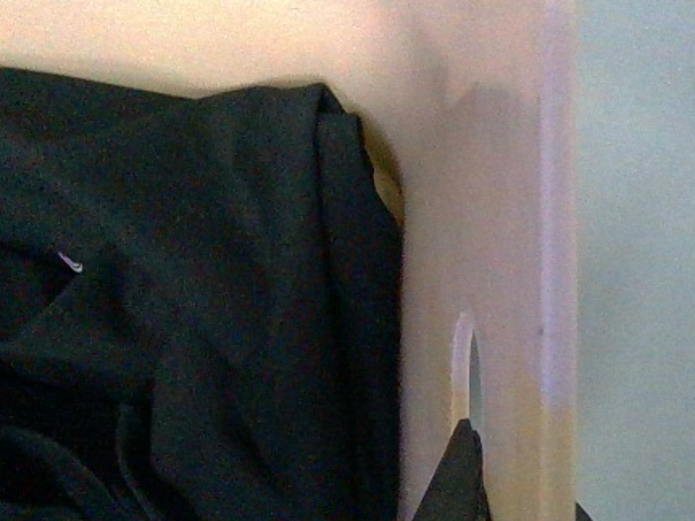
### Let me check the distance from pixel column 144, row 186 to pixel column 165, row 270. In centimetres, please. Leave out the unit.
2.7

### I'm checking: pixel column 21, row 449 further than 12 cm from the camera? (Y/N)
Y

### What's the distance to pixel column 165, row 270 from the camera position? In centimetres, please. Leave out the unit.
19.3

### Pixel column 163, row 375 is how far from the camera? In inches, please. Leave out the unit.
7.9

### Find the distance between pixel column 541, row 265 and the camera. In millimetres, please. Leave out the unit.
61

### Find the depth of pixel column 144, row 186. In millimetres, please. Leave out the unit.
199

